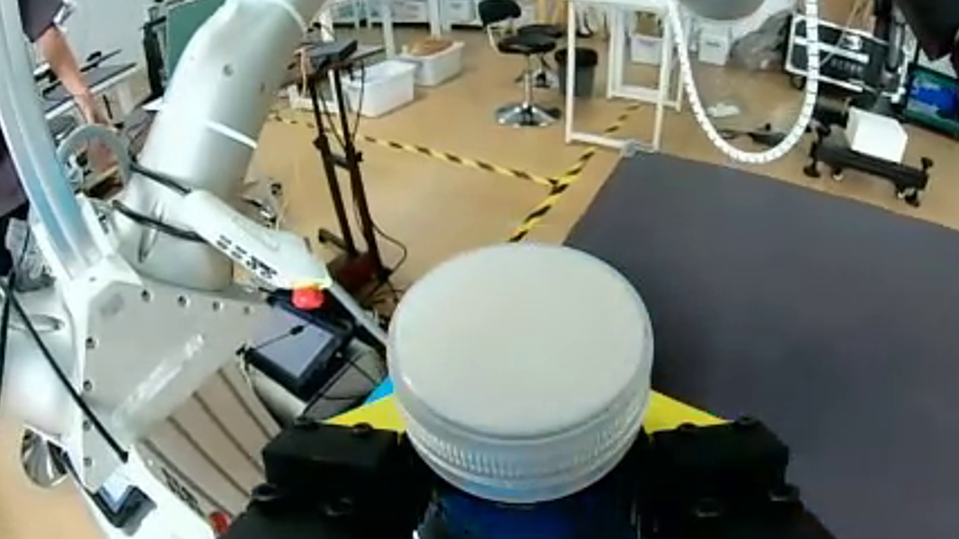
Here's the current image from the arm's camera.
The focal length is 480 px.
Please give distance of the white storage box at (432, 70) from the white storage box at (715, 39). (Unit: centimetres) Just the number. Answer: 223.2
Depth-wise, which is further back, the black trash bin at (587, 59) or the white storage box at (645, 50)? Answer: white storage box
